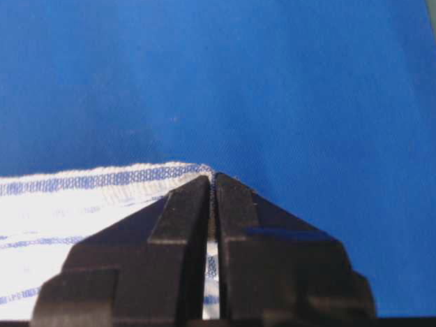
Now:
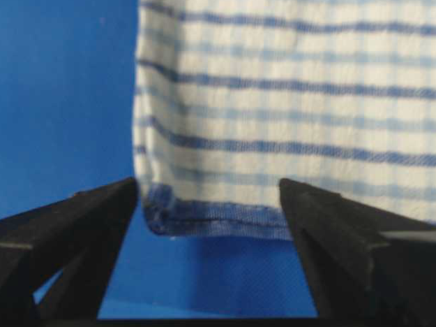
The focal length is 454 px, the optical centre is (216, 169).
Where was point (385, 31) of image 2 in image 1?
out of view
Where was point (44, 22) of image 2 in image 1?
out of view
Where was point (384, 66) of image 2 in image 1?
out of view
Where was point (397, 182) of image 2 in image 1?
out of view
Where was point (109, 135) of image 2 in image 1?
out of view
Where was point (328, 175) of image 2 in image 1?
out of view
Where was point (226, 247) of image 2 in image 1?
out of view
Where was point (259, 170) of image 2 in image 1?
out of view
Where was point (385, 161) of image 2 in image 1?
out of view
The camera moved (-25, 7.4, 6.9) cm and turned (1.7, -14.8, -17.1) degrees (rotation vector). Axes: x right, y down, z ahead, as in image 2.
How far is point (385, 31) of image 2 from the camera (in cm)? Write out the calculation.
In image 1: out of view, so can't triangulate
Depth by eye ~ 18.7 cm
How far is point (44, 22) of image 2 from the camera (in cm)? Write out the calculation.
In image 1: out of view, so can't triangulate
Depth by eye ~ 21.6 cm
